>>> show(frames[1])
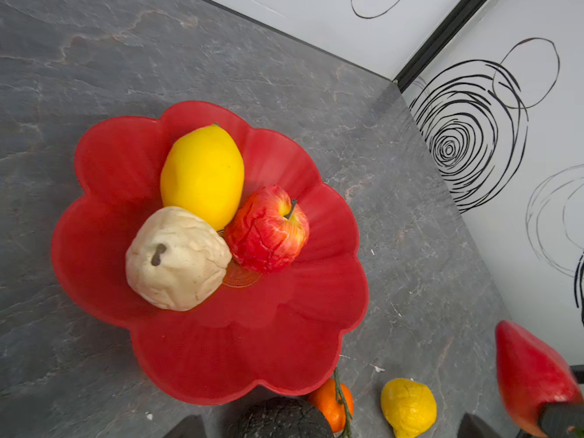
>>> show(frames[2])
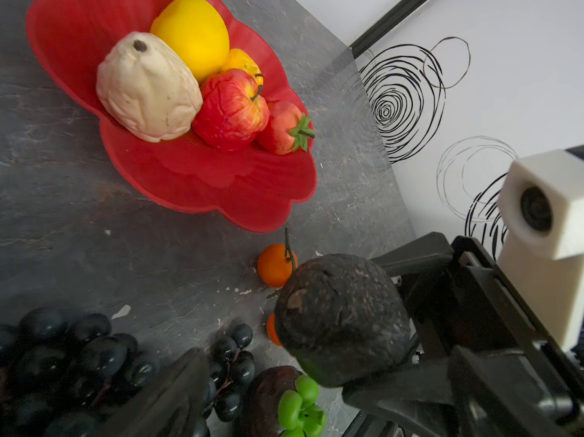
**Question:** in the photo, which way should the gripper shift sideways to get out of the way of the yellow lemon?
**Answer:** right

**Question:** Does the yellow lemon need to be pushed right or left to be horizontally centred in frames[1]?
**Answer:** right

